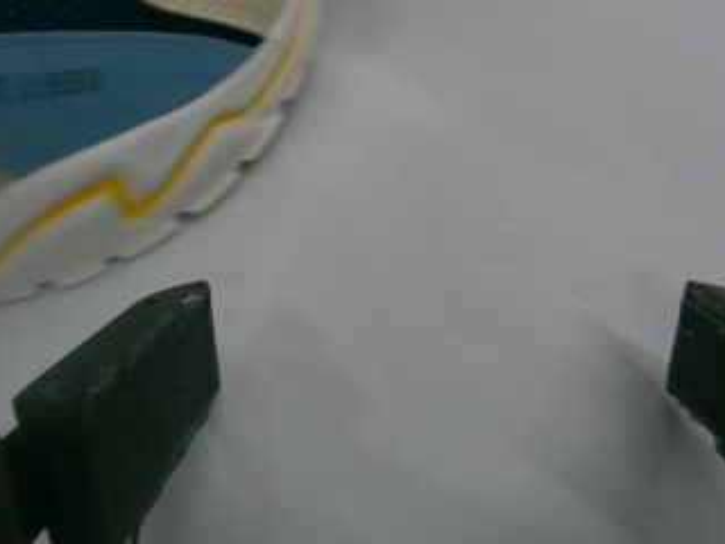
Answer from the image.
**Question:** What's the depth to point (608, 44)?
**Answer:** about 0.146 m

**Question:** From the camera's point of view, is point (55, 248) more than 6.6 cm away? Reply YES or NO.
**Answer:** YES

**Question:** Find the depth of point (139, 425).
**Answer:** about 0.064 m

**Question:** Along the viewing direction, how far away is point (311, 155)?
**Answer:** about 0.130 m

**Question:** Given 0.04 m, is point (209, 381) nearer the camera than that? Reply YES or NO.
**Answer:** NO

